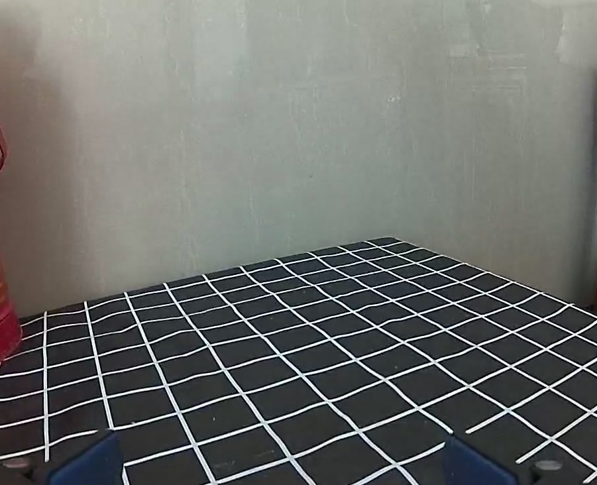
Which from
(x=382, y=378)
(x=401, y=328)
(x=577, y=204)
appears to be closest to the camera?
(x=382, y=378)

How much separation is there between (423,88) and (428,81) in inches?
0.68

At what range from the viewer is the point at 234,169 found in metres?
0.581

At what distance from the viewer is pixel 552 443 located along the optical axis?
241 millimetres

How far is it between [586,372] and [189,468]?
284 millimetres

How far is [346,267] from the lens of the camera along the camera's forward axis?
1.867ft

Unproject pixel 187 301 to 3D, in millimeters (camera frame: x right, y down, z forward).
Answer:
(-111, 58, 486)

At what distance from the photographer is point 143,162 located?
0.529 metres

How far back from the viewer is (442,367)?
0.338 metres

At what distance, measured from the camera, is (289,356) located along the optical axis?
1.208 ft

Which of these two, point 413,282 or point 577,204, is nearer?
point 413,282

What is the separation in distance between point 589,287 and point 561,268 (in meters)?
0.163

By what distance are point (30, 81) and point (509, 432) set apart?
0.537m

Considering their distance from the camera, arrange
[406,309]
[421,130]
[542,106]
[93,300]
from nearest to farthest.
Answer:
[406,309]
[93,300]
[421,130]
[542,106]

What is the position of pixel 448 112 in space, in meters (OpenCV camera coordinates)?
(0.227, -0.204, 0.717)

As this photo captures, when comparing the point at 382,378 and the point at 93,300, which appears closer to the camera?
the point at 382,378

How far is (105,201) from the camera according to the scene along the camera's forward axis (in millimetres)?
516

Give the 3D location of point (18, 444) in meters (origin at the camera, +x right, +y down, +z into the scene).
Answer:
(-0.182, 0.124, 0.261)

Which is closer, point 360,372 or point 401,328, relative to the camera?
point 360,372

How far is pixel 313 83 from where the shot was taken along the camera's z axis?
60.6 centimetres

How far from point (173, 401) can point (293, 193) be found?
36.0 centimetres

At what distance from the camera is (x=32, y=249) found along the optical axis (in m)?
0.484

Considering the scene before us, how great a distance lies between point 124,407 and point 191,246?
0.939 feet
